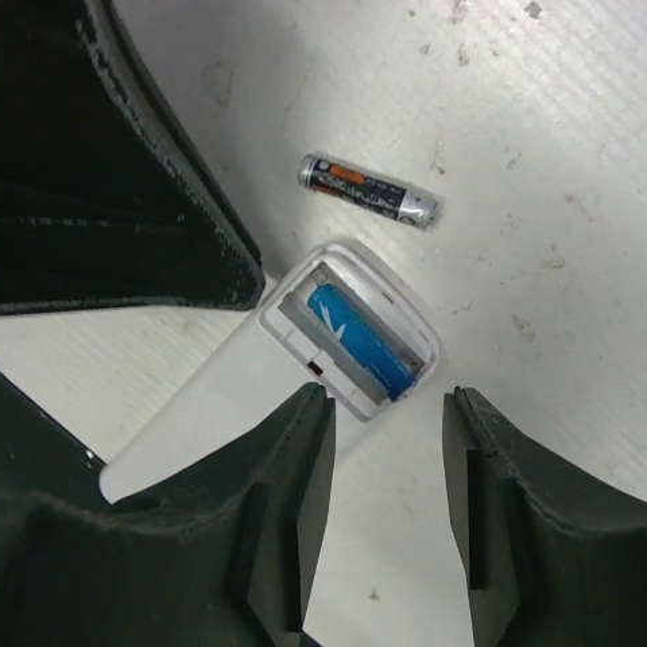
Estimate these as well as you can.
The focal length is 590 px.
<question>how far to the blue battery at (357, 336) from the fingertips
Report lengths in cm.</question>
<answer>3.5 centimeters</answer>
